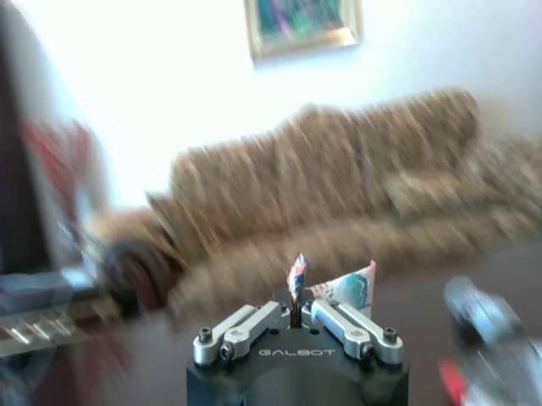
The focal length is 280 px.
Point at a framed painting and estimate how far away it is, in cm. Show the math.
Pixel: (283, 25)
Edge pixels: (248, 30), (360, 30)
Size in pixels = 360 - 248 = 112 px
Real size ≈ 82.0 cm
Depth = focal length × real size / size in pixels = 280 × 82.0 / 112 = 205.0 cm
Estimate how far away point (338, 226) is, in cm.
146.0
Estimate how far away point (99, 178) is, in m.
2.153
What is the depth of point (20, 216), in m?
2.003
